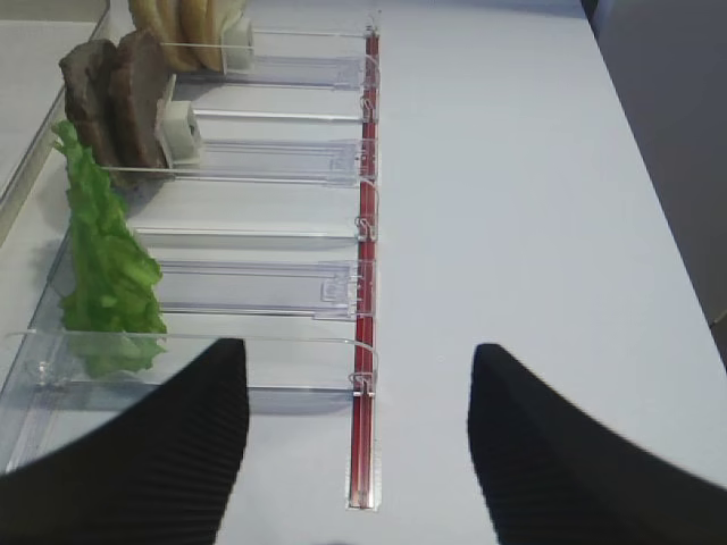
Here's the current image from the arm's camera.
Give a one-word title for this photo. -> Ingredients
How far away from the viewer does the red strip at 366,227 sit? -> Approx. 14.4 inches
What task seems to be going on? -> A robot seems to be picking toy-like food items from a divided clear rack, perhaps to assemble a burger.
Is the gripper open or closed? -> It is open.
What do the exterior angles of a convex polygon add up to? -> They always add up to 360 degrees, taking one at each vertex.
